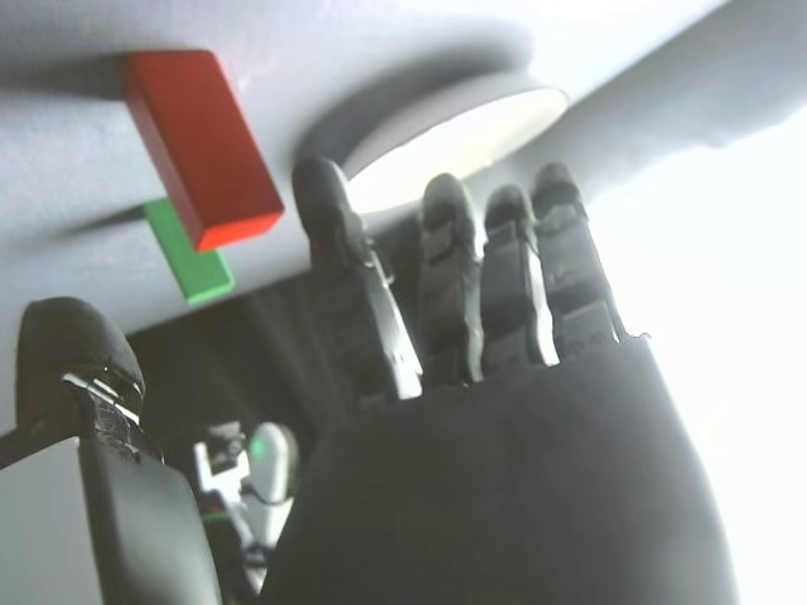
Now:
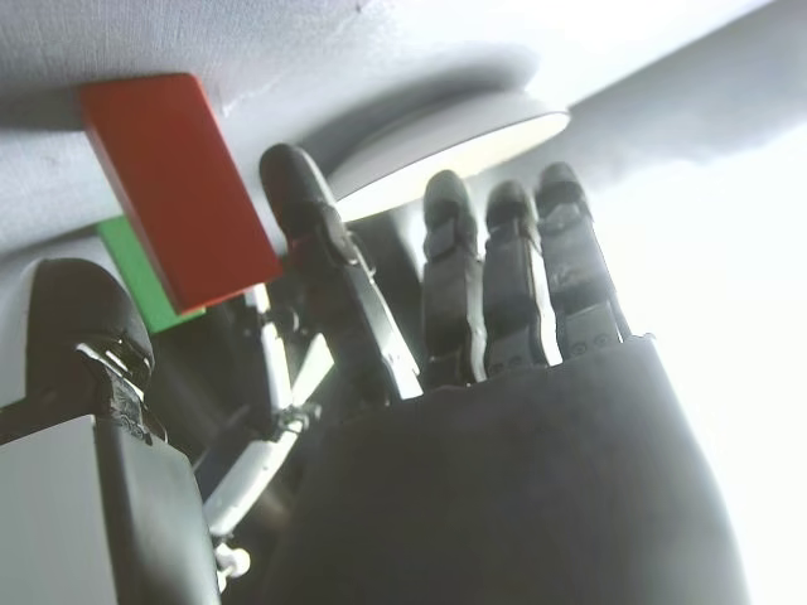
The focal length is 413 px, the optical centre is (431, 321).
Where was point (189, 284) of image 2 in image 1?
[203, 215]
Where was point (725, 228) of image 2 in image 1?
[752, 212]
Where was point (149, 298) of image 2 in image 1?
[185, 269]
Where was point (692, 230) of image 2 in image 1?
[718, 215]
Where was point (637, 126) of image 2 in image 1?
[654, 115]
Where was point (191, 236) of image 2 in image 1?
[205, 175]
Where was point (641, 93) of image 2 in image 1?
[655, 82]
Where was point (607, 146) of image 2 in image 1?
[625, 137]
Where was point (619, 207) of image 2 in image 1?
[641, 197]
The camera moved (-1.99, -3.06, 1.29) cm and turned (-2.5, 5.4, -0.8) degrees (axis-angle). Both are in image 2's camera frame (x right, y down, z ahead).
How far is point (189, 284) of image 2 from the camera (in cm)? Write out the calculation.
Match in image 1: (203, 215)
Lens distortion: small
Without the rotation = (203, 215) rotated by (2.5, -5.4, 0.8) degrees = (148, 185)
Disparity in y = 185 - 284 = -99 px
Pixels from centre = 185 - 321 = -136 px
Depth = (focal length · move down - pixels from centre · move ahead) / disparity = (413 · (-3.06) - (-136) · 1.29) / (-99) = (-1263.78 - (-175.44)) / (-99) = -1088.34 / (-99) = 11.0 cm
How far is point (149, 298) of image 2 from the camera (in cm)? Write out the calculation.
Match in image 1: (185, 269)
Lens distortion: small
Without the rotation = (185, 269) rotated by (2.5, -5.4, 0.8) degrees = (128, 243)
Disparity in y = 243 - 298 = -55 px
Pixels from centre = 243 - 321 = -78 px
Depth = (focal length · move down - pixels from centre · move ahead) / disparity = (413 · (-3.06) - (-78) · 1.29) / (-55) = (-1263.78 - (-100.62)) / (-55) = -1163.16 / (-55) = 21.1 cm
